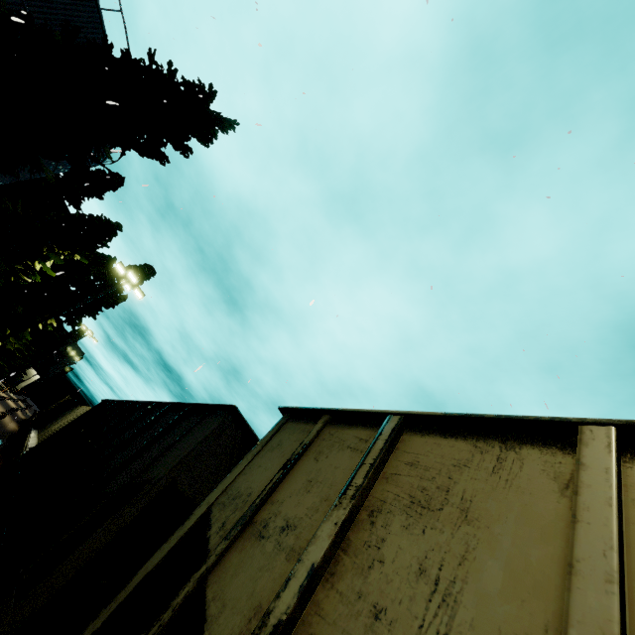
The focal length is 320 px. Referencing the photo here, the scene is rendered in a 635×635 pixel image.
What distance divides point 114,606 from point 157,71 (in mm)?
15757

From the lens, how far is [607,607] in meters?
0.99

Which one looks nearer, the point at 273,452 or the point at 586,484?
the point at 586,484

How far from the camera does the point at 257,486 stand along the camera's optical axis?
260 centimetres

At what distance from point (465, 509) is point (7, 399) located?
210 ft

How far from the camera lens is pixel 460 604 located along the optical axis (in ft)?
4.10

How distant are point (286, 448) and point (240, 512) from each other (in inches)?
24.5

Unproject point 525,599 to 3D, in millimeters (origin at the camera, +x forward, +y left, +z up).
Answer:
(1166, -763, -1037)

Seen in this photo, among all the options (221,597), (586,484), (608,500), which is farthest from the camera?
(221,597)

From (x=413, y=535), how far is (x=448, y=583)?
0.27 metres

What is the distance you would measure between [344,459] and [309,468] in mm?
317

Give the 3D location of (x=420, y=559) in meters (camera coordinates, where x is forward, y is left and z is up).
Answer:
(1.47, -0.48, -1.12)

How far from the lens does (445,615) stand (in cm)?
124

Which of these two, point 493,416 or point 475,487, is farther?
point 493,416

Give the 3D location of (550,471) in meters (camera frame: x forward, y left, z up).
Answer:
(1.52, -1.11, -0.74)

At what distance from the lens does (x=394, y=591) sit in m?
1.41

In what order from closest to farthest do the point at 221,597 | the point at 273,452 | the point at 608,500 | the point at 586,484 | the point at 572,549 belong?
the point at 572,549 < the point at 608,500 < the point at 586,484 < the point at 221,597 < the point at 273,452

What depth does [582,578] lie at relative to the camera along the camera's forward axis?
108cm

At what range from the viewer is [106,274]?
34375 millimetres

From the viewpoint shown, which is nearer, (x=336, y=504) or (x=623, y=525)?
(x=623, y=525)

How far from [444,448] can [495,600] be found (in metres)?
0.81

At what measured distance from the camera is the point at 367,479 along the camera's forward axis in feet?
6.45

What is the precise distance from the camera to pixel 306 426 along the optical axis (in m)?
3.06
